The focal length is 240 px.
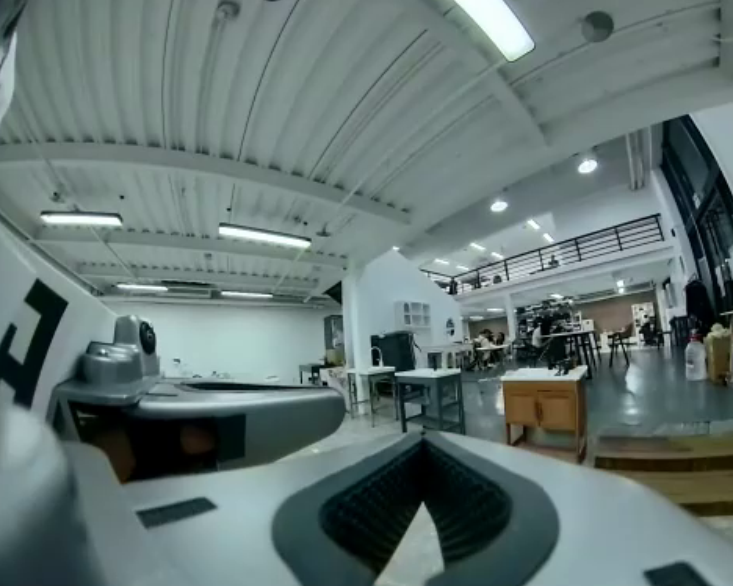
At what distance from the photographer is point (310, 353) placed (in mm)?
5525

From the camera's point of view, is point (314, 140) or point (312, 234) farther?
point (312, 234)

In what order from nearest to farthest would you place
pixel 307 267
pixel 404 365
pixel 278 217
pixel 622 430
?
pixel 622 430 → pixel 278 217 → pixel 404 365 → pixel 307 267

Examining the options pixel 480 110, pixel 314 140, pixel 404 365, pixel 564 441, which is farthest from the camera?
pixel 404 365

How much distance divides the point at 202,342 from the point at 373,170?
5.172m

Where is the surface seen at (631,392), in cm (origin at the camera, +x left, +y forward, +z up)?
(-282.2, 142.7, -105.3)

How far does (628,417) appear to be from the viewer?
3.384 feet

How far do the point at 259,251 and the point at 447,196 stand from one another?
3.068m

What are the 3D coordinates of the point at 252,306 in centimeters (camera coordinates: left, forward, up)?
(263.5, 545.6, -27.4)

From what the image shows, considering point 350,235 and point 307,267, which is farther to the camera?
point 307,267

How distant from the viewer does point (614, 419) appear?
111.9 centimetres

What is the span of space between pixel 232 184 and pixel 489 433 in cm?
378.6

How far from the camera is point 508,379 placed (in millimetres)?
1511

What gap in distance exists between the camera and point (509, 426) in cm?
143.9

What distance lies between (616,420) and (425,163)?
2990 mm

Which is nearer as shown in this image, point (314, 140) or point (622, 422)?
point (622, 422)

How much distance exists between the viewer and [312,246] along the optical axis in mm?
4140

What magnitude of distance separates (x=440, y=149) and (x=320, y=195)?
4.319ft

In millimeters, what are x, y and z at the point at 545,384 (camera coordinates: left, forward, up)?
(-1208, 1250, -626)

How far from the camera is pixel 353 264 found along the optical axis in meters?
4.346

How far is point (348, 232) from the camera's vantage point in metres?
3.682

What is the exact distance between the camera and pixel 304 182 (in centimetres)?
245.4

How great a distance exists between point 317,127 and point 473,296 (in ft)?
15.145
